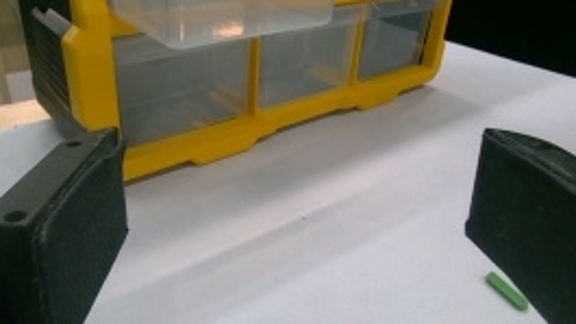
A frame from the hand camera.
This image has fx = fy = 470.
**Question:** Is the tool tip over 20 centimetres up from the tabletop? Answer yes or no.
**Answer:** no

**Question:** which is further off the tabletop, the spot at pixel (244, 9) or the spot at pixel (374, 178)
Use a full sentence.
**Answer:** Of the spot at pixel (244, 9) and the spot at pixel (374, 178), the spot at pixel (244, 9) is higher.

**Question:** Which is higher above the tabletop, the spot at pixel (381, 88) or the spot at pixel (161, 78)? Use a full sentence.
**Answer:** The one that's higher is the spot at pixel (161, 78).

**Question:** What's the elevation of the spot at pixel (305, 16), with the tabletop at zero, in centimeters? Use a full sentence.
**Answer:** Relative to the tabletop, the height of the spot at pixel (305, 16) is 12.5 centimetres.

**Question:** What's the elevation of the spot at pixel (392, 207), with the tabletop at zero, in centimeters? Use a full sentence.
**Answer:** Relative to the tabletop, the height of the spot at pixel (392, 207) is 0.0 centimetres.

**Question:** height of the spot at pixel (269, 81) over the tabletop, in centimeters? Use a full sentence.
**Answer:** Measured up from the tabletop, the spot at pixel (269, 81) is at 4.8 centimetres.

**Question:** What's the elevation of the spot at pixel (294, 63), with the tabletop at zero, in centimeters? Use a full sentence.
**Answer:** Measured up from the tabletop, the spot at pixel (294, 63) is at 5.8 centimetres.

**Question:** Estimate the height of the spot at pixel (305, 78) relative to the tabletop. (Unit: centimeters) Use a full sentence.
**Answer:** Relative to the tabletop, the height of the spot at pixel (305, 78) is 4.2 centimetres.

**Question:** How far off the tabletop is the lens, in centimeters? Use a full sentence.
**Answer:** The camera is 19.4 centimetres above the tabletop.

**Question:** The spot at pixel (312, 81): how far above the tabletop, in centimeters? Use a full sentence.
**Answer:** The spot at pixel (312, 81) is 3.7 centimetres above the tabletop.

